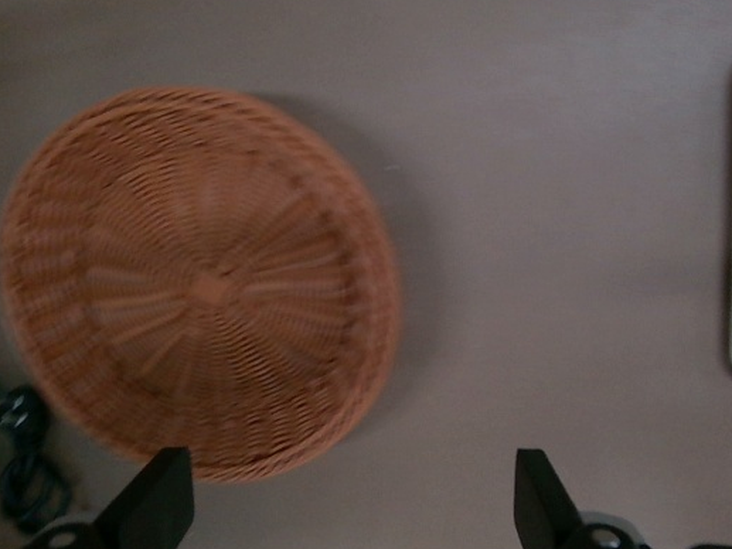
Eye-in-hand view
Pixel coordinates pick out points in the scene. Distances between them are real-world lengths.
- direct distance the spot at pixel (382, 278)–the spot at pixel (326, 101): 0.139 m
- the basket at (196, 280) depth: 0.438 m
